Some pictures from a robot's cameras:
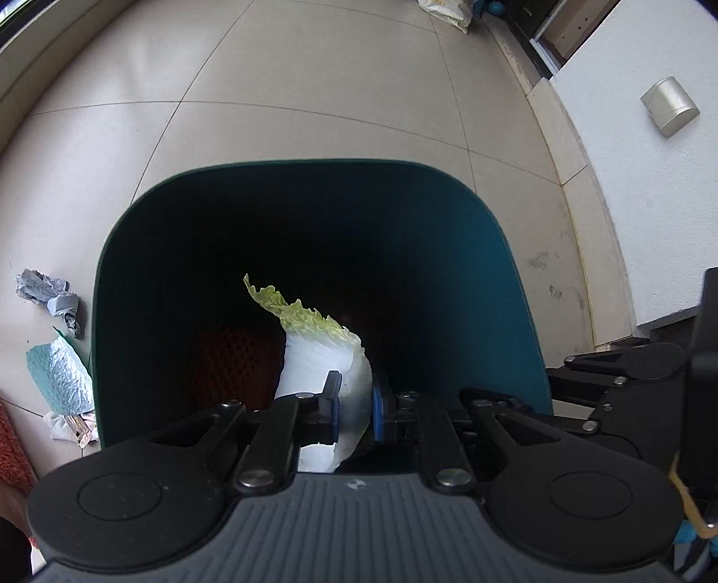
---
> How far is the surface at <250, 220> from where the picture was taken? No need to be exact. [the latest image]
8 inches
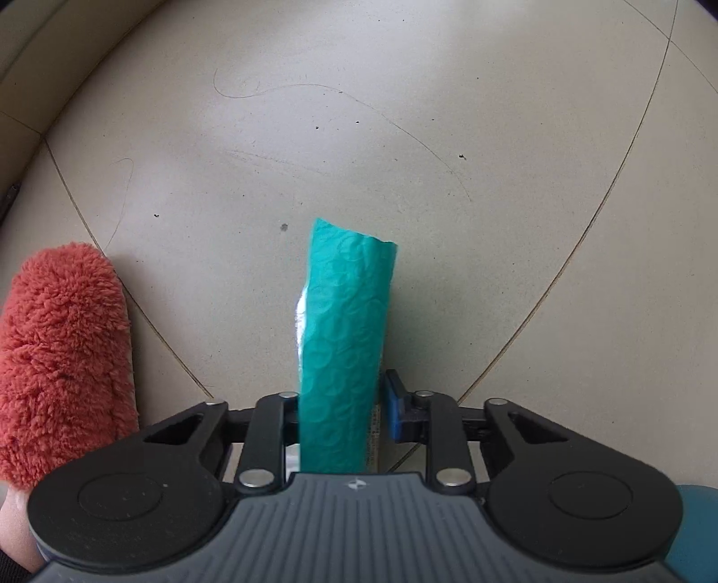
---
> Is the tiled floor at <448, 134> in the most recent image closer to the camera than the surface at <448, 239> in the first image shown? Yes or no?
Yes
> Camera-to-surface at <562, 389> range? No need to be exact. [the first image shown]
6 inches
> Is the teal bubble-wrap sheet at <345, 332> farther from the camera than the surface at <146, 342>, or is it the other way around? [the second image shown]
The surface at <146, 342>
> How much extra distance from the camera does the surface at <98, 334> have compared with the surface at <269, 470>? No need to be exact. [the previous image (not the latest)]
2 inches
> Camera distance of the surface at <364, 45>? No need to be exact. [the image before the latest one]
26 inches
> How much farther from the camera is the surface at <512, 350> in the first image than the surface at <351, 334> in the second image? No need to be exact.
3 inches
